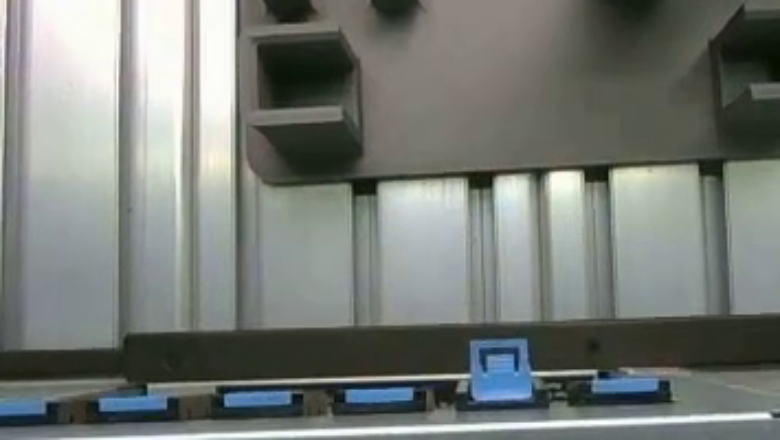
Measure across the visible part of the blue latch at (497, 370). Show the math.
Physical size ≈ 1.1 cm
Edges: (472, 372), (531, 369)
Size in pixels = √((531 − 472)² + (372 − 369)²) = 59 px
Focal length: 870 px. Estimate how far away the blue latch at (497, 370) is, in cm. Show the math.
Distance = focal length × physical size ÷ size in pixels = 870 × 1.1 ÷ 59 = 16.2 cm
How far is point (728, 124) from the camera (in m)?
0.297
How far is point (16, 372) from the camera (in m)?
0.284
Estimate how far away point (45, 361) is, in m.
0.286
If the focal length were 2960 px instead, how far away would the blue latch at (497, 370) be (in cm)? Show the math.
Distance = focal length × physical size ÷ size in pixels = 2960 × 1.1 ÷ 59 = 55.2 cm
